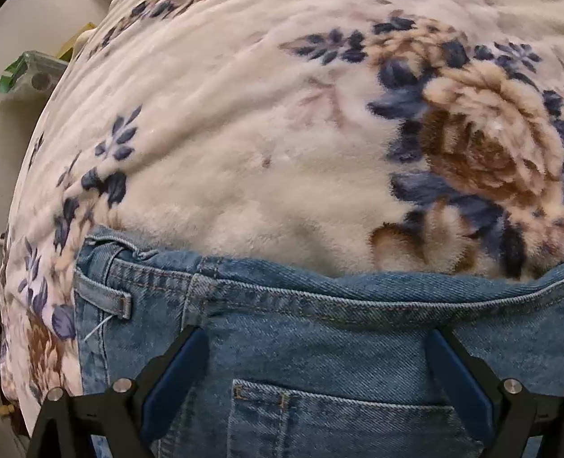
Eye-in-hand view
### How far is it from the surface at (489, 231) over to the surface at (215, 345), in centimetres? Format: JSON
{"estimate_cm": 13.2}

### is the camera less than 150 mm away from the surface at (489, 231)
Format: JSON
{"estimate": true}

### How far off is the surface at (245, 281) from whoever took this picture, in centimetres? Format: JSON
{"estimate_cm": 11.1}

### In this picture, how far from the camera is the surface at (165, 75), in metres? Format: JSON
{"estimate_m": 0.174}

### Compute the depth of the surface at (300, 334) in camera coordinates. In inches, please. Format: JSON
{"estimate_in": 4.0}

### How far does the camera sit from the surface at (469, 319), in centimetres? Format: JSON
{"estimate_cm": 8.4}

